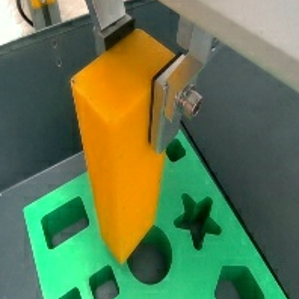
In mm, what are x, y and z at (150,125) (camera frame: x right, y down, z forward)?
(0, -10, 143)

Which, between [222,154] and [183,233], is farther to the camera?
[222,154]

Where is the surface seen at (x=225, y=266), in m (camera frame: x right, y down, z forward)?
(0.086, 0.100, 0.273)

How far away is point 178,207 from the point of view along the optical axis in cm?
29.7

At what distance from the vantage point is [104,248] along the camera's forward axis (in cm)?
26.7

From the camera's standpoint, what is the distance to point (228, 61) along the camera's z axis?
374 millimetres

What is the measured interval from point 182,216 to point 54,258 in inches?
6.15

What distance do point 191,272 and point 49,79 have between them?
25.7 cm

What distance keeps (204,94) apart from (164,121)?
0.283 meters

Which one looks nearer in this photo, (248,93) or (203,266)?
(203,266)

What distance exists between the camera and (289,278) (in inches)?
11.96

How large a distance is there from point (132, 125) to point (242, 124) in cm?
26.9

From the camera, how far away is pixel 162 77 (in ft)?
0.398

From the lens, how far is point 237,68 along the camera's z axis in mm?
365

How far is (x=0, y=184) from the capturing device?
1.091 ft

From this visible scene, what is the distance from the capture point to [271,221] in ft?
1.056

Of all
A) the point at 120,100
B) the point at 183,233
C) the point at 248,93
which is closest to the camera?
the point at 120,100

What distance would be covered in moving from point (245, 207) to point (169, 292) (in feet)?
0.509

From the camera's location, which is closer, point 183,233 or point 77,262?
point 77,262

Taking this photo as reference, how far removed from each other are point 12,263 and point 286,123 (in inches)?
15.16

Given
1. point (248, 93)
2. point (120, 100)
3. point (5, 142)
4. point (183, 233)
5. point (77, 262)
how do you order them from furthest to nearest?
point (248, 93) > point (5, 142) > point (183, 233) > point (77, 262) > point (120, 100)

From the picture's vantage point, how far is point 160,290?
0.252 meters

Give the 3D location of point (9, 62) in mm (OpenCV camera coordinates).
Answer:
(-173, -81, 278)
